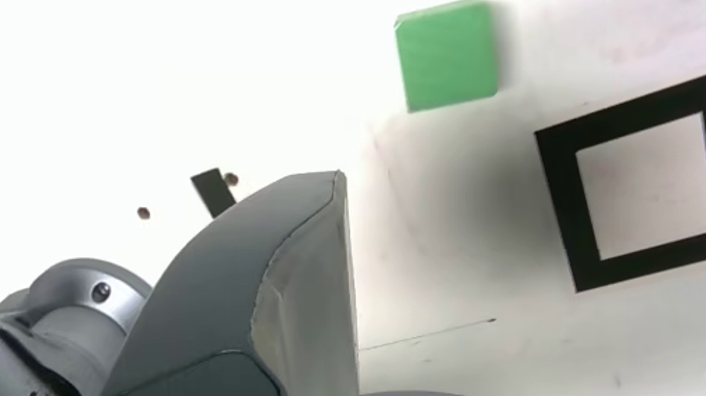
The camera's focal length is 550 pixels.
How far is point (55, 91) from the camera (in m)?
0.310
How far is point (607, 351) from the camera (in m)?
0.343
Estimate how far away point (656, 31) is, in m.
0.257
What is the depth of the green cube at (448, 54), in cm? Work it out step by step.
Actual size ≈ 4.1 cm
Edge pixels: (440, 5), (456, 102)
Size in pixels = √((456 − 440)² + (102 − 5)²) = 98 px
Depth = focal length × actual size ÷ size in pixels = 550 × 4.1 ÷ 98 = 23.0 cm
